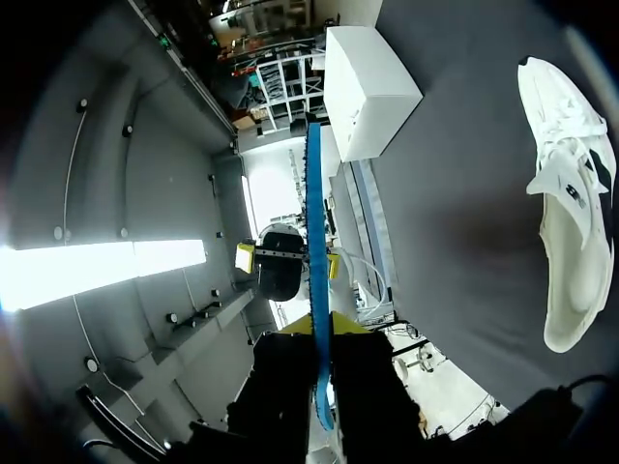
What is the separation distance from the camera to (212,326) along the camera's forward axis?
265.4cm

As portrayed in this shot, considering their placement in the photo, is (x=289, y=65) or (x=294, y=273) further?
(x=289, y=65)

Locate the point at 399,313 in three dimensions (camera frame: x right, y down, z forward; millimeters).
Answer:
(351, 351, 849)

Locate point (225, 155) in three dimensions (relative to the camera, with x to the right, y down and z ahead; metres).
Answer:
(-2.620, -2.212, 4.653)

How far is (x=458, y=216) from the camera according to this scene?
348 mm

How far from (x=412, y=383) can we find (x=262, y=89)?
5886 mm

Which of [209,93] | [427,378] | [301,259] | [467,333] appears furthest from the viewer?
[209,93]

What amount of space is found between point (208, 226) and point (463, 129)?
4.787 metres

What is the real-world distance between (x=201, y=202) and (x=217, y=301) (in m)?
2.183

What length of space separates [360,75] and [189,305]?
145.31 inches

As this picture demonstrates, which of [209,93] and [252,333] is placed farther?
[252,333]

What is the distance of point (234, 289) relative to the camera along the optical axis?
4.729 meters

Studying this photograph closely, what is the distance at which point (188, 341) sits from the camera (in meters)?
1.928

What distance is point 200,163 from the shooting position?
3.972 metres

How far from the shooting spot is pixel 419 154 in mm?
433

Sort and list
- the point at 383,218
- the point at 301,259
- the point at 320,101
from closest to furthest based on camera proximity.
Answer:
the point at 301,259
the point at 383,218
the point at 320,101

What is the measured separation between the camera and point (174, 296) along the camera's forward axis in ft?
8.023

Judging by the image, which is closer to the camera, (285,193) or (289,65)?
(289,65)

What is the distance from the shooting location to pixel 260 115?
3.851 m

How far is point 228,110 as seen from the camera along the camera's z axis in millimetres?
3794

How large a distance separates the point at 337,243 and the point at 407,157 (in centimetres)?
400.1

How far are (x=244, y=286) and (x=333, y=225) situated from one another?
2.854 meters

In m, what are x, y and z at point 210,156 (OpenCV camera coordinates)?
(-3.030, -2.184, 4.494)
